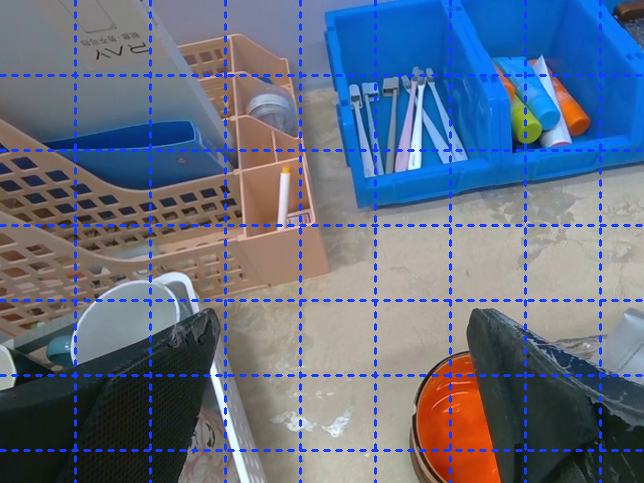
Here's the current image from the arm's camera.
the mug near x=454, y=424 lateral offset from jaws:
right by 69 mm
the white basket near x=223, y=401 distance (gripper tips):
206 mm
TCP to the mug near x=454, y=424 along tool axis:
40 mm
